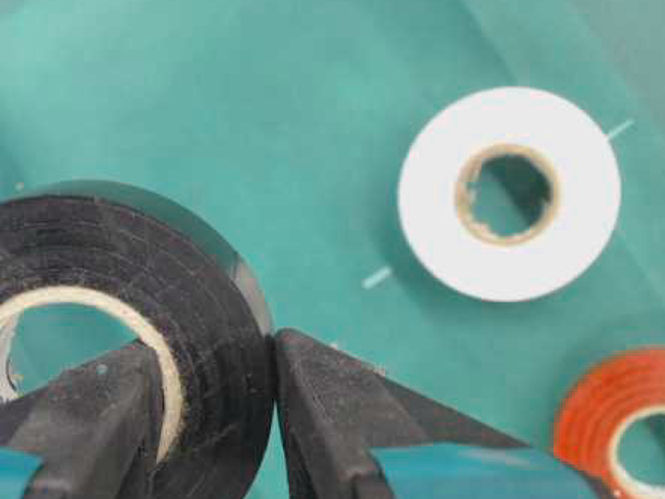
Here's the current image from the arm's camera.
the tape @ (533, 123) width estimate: 8 cm
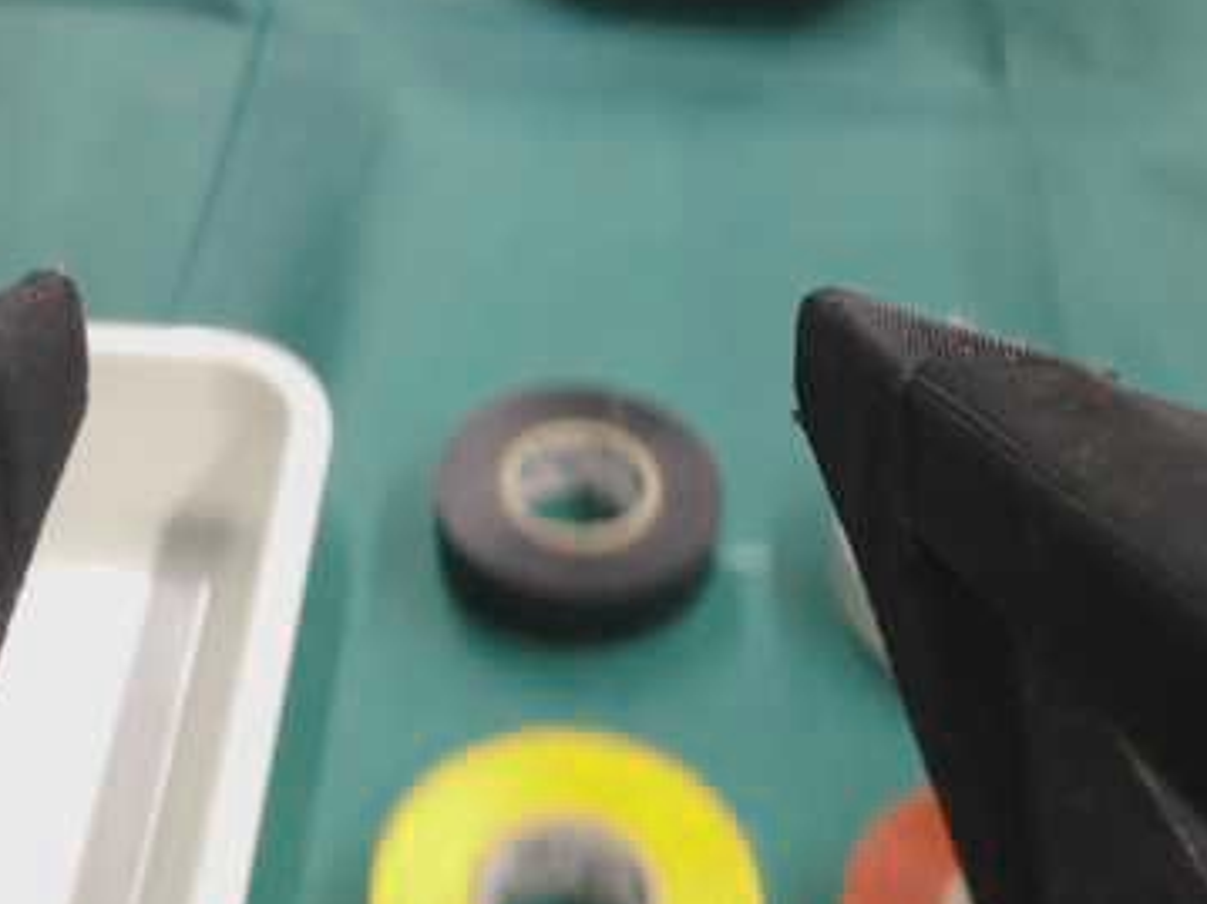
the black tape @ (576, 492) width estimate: 6 cm
